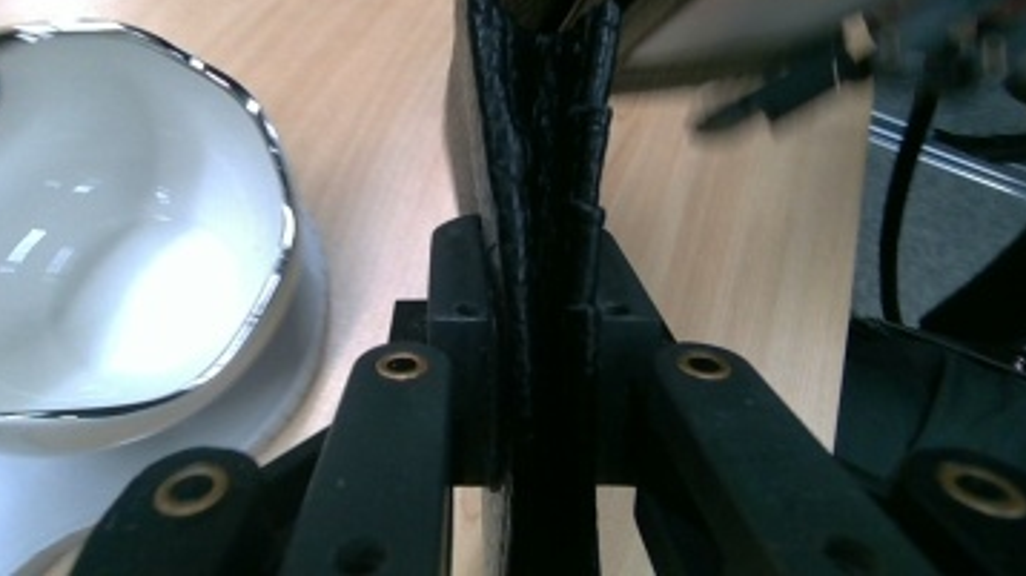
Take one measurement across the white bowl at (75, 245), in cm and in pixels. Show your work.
Real span ≈ 13.0 cm
Opposite edges: (78, 24), (78, 448)
Apparent span = 448 - 24 = 424 px
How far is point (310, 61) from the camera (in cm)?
33.6
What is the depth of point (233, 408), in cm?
23.5
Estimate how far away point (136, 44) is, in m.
0.206
